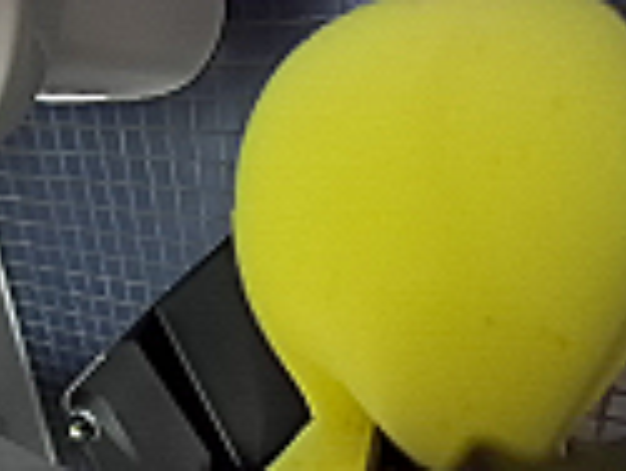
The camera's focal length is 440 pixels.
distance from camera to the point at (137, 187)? 83.4 centimetres
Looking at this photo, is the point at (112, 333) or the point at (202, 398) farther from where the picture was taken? The point at (112, 333)
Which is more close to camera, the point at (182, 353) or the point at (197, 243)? The point at (182, 353)
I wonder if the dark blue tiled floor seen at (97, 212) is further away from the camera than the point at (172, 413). Yes
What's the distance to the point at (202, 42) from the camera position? 64.0 centimetres
